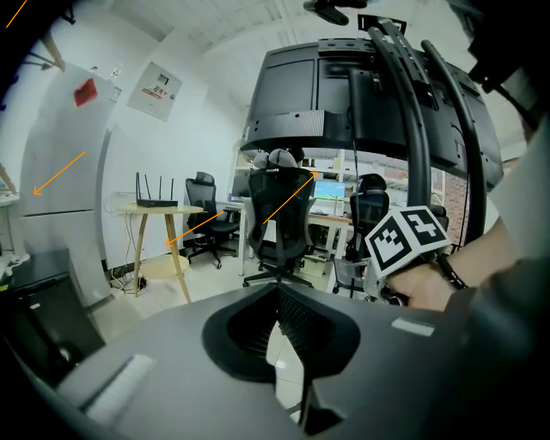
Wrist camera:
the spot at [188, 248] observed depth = 1.73 m.
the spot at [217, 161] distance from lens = 1.95 m.
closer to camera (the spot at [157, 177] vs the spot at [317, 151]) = The spot at [157, 177].
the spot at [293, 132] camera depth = 0.34 m.
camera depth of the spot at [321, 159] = 2.40 m.
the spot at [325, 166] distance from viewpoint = 2.37 m.
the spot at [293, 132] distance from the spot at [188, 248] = 2.06 m.
